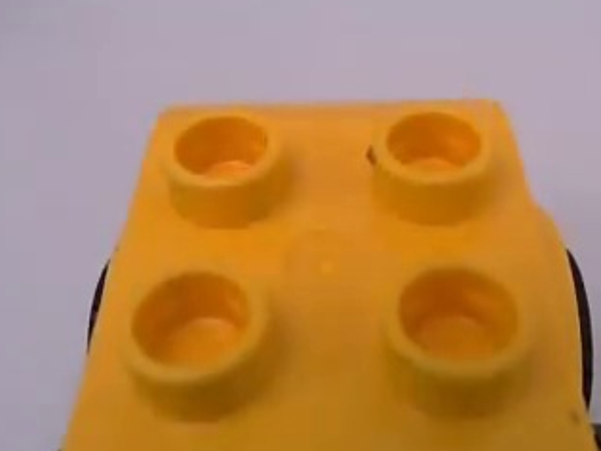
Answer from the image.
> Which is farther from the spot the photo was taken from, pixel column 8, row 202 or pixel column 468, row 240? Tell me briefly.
Probably pixel column 8, row 202.
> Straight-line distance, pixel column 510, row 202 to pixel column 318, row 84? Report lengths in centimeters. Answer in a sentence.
The distance is about 9.5 cm.
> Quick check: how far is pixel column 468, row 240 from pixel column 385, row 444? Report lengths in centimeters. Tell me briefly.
Looks like 2.0 cm.
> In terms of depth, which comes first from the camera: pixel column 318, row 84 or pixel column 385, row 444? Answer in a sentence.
The nearer one is pixel column 385, row 444.
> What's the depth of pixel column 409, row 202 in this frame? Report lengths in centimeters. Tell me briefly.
Looks like 6.5 cm.
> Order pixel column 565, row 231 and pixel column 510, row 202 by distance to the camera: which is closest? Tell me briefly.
Going with pixel column 510, row 202.
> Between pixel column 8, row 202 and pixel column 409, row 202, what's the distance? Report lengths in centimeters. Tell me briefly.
About 11.5 cm.
